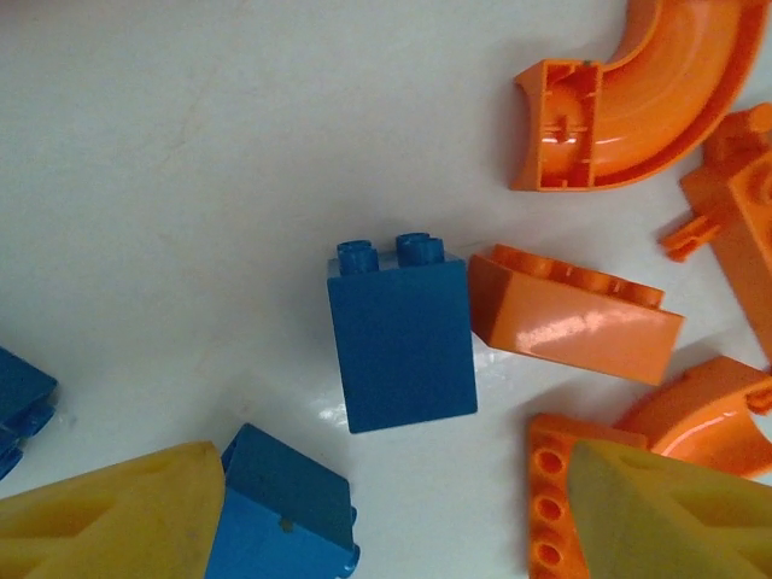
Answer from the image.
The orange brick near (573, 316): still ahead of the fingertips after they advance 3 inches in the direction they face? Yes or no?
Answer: No.
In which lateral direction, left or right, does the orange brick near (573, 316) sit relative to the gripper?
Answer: Right.
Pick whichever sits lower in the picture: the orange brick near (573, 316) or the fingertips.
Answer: The fingertips.
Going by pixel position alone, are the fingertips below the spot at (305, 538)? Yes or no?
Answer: No.
